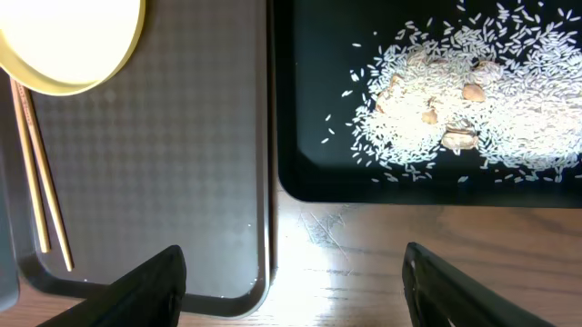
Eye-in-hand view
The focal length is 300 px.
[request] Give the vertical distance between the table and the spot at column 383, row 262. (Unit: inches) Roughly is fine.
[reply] 0 inches
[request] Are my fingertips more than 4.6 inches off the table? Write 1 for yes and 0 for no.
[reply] 1
